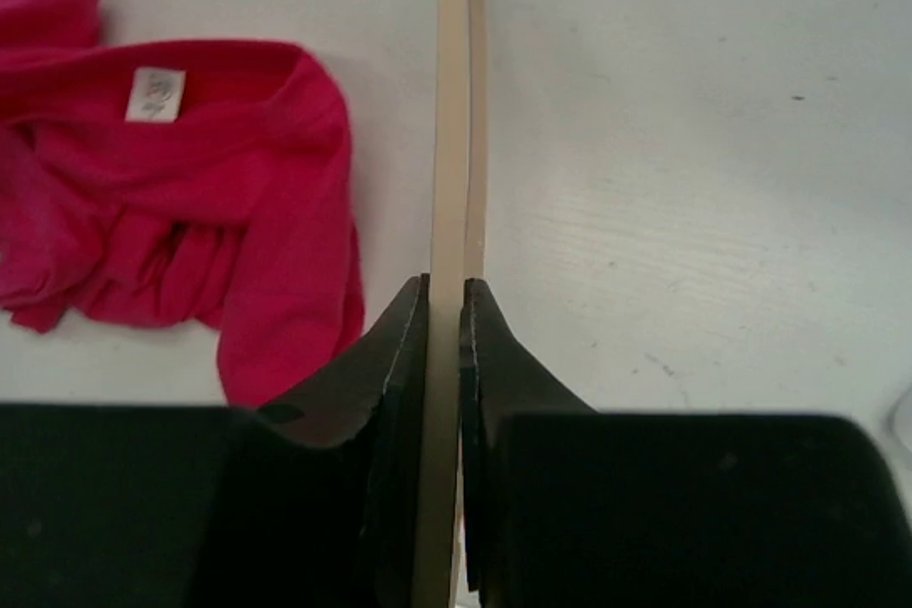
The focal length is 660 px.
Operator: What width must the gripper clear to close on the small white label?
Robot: 0.025 m
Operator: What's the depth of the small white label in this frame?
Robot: 0.337 m
